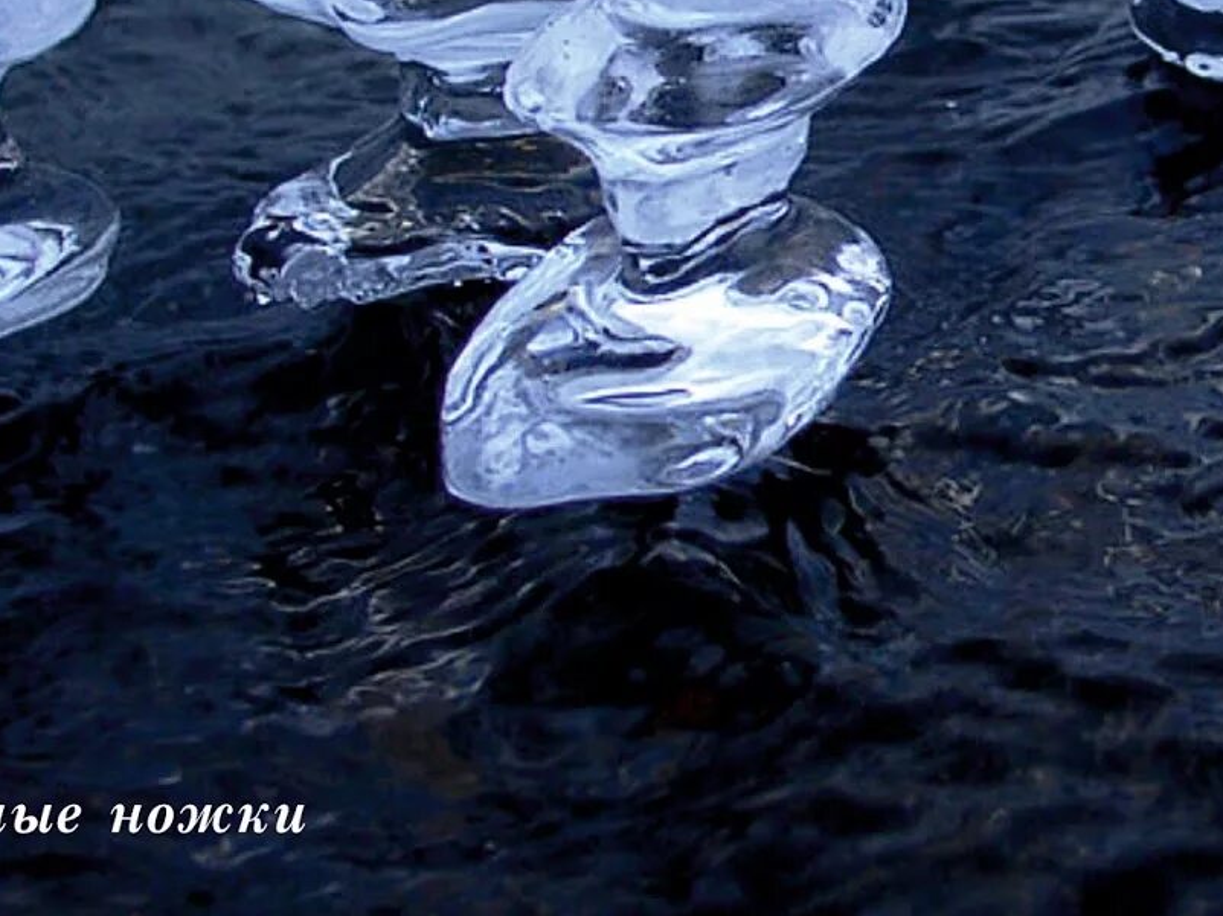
[INFO] the rounded ice foot @ <658, 360> length estimate: 84mm
[INFO] the rounded ice foot @ <658, 360> depth value: 656mm
